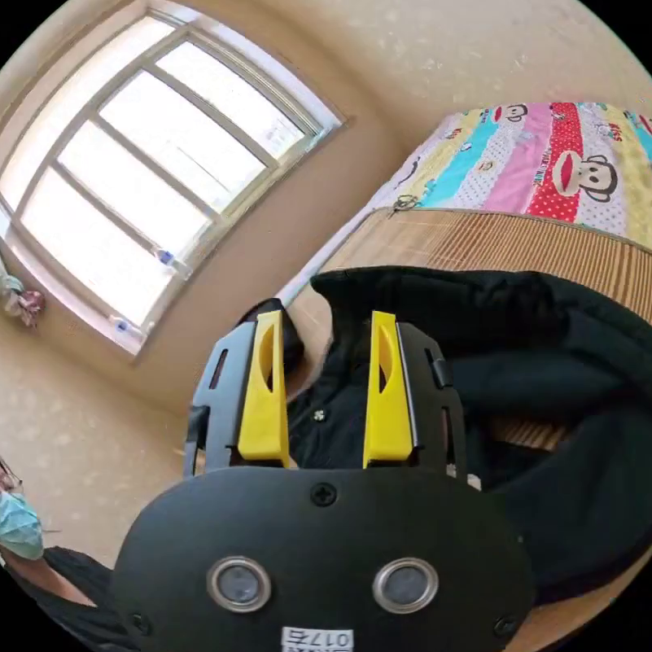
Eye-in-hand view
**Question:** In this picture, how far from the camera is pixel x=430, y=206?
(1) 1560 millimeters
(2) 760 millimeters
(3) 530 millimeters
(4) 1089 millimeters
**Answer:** (3)

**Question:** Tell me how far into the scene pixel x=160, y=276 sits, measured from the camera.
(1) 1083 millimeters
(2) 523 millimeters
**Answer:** (1)

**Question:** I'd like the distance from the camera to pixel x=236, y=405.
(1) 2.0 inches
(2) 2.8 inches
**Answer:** (2)

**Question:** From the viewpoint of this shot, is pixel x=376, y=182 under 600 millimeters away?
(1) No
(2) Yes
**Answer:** (1)

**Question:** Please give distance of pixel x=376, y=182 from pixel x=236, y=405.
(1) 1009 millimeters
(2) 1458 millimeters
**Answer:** (2)

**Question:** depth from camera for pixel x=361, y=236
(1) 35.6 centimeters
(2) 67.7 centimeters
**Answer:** (2)

